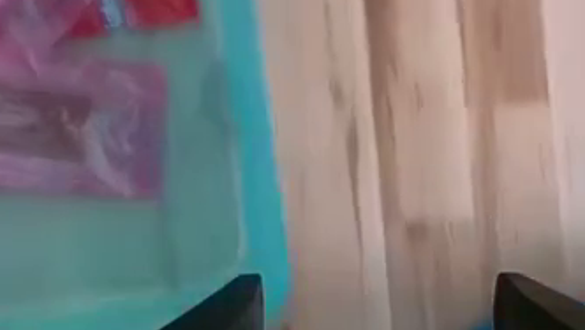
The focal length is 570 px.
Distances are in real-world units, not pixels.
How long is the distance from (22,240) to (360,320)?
0.464 ft

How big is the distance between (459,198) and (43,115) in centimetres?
17.9

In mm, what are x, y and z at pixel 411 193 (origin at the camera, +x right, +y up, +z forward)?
(54, -13, 253)

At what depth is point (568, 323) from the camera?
77mm

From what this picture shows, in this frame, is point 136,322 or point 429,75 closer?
point 136,322

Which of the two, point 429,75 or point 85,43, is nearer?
point 85,43

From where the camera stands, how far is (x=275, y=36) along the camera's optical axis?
0.821ft

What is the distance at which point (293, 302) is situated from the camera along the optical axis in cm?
24.2

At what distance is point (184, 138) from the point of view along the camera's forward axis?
241 mm

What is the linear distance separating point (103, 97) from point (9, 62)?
36mm

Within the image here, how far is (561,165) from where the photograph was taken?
0.27 meters

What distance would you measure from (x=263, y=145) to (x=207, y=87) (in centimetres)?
3.3

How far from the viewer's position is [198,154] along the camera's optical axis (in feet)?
0.79

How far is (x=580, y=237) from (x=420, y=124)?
9.7 centimetres

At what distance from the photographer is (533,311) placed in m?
0.09

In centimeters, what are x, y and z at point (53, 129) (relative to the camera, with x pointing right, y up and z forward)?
(-9.4, 1.3, 23.3)

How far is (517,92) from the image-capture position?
0.26 metres

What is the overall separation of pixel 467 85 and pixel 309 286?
4.59 inches

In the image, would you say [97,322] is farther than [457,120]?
No

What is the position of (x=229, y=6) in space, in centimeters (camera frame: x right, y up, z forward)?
(-2.6, 6.7, 24.8)

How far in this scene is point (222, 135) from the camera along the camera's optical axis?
0.24 meters
